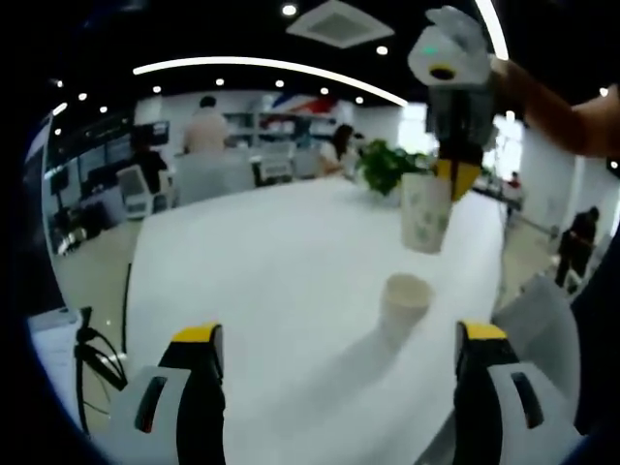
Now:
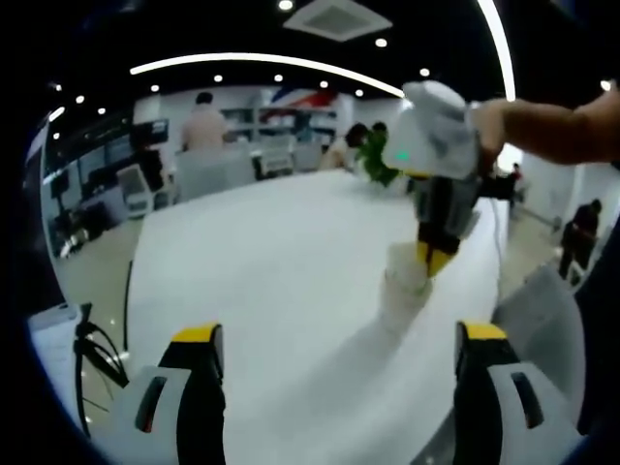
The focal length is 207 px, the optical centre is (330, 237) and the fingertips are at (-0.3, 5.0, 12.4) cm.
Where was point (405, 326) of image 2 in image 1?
[406, 335]
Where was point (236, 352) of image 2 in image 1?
[236, 355]
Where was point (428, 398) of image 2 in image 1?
[429, 403]
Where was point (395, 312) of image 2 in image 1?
[397, 321]
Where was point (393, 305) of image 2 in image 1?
[395, 314]
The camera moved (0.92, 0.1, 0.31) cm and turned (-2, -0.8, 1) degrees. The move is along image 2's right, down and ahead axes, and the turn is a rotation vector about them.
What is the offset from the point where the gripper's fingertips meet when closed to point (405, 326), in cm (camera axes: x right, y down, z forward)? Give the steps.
Same point in image 1: (406, 335)
Lens distortion: too large to triangulate
Depth: about 27.5 cm
Right of the camera: about 11.2 cm
Down from the camera: about 13.3 cm
Offset = (right, down, depth) - fingertips = (11.2, 13.3, 27.5) - (-0.3, 5.0, 12.4) = (11.5, 8.3, 15.1) cm
Between the fingers? no
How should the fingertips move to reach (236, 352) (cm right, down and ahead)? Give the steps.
Same point in image 1: (236, 355)
Lens distortion: too large to triangulate
Depth: about 25.5 cm
Right of the camera: about -14.2 cm
Down from the camera: about 17.3 cm
Offset = (right, down, depth) - fingertips = (-14.2, 17.3, 25.5) - (-0.3, 5.0, 12.4) = (-13.9, 12.3, 13.1) cm
Between the fingers? no
